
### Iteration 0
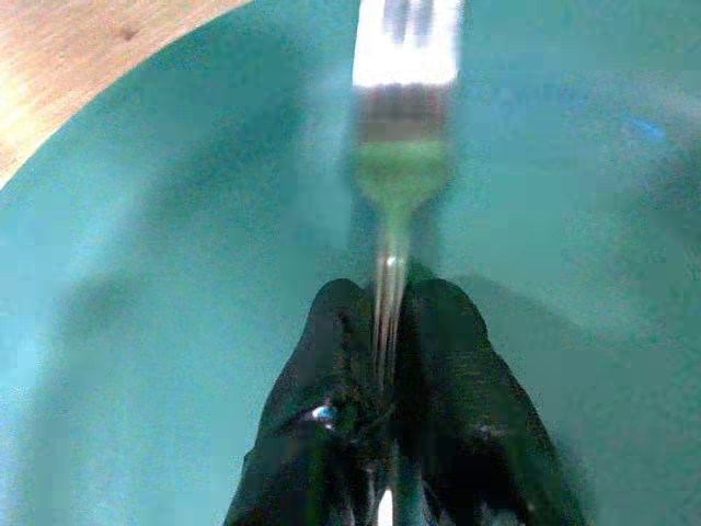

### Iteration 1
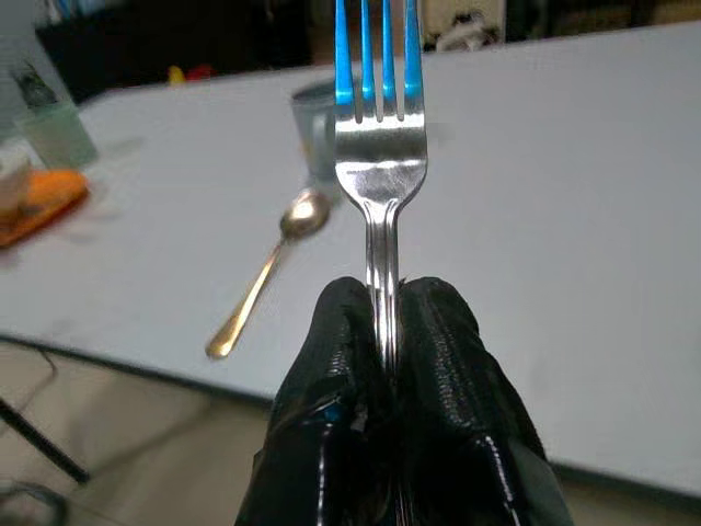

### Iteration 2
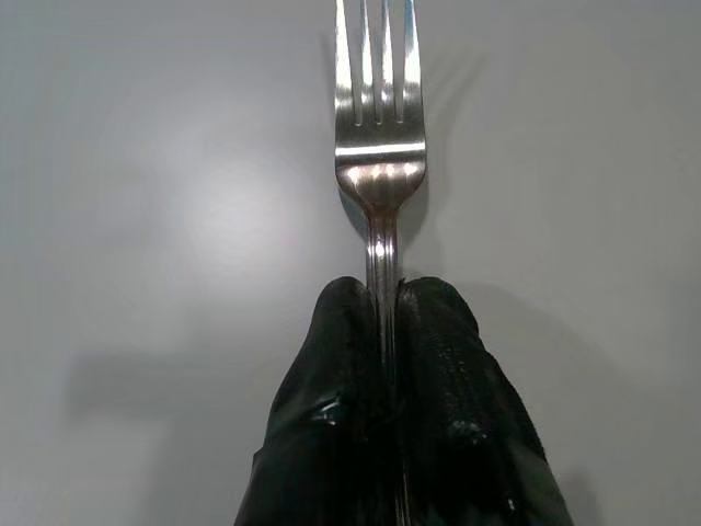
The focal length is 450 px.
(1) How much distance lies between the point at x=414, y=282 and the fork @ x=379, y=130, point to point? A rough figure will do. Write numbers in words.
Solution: Four centimetres.
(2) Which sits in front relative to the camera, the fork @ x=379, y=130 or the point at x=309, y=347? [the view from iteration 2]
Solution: The point at x=309, y=347.
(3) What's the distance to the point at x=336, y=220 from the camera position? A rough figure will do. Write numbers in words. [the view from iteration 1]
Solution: Thirty-seven centimetres.
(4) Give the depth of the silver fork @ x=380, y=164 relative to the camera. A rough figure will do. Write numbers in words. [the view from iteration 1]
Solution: Twelve centimetres.
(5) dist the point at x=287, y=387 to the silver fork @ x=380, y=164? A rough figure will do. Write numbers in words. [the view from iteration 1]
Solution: Seven centimetres.
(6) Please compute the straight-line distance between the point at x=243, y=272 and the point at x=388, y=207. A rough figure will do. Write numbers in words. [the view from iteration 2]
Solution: Four centimetres.
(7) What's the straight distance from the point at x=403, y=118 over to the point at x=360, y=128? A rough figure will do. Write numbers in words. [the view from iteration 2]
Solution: One centimetre.
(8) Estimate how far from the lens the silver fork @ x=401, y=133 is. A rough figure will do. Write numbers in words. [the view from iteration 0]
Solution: Ten centimetres.
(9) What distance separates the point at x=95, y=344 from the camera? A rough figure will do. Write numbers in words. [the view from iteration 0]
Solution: Eleven centimetres.
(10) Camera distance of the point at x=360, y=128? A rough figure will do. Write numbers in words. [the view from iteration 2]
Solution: Eleven centimetres.
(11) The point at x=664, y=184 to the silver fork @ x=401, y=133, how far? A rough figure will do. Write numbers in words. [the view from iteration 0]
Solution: Five centimetres.
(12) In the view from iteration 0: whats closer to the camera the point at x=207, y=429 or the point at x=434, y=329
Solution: The point at x=434, y=329.
